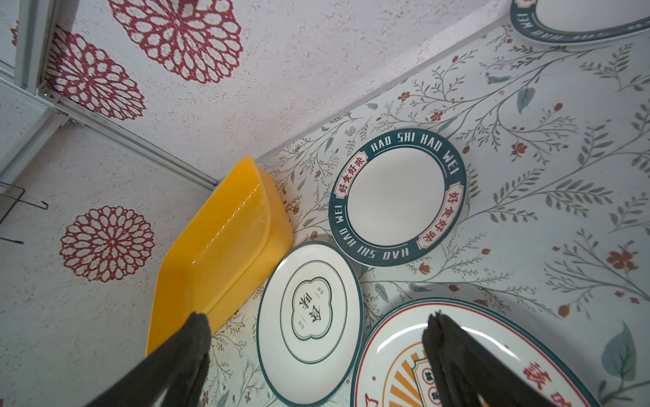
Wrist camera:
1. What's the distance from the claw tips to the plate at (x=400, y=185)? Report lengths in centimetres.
24.5
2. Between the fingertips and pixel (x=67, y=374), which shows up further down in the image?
pixel (x=67, y=374)
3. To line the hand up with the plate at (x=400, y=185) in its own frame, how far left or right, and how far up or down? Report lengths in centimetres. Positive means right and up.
[10.8, -3.6]
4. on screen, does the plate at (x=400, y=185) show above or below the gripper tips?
above
